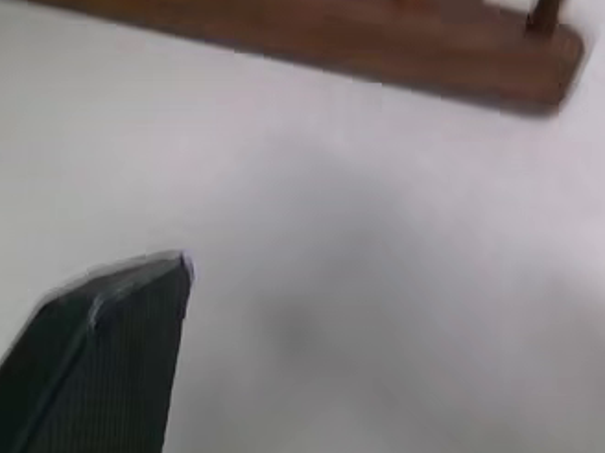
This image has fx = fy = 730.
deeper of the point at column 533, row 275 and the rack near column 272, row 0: The rack near column 272, row 0.
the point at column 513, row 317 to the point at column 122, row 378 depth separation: 7.6cm.
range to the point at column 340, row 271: 16.2cm.
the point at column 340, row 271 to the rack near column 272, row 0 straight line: 7.8cm.
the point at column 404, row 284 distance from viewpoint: 16.1cm.
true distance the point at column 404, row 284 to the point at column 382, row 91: 6.7cm.
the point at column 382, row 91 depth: 20.4cm.
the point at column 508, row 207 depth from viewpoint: 17.9cm.
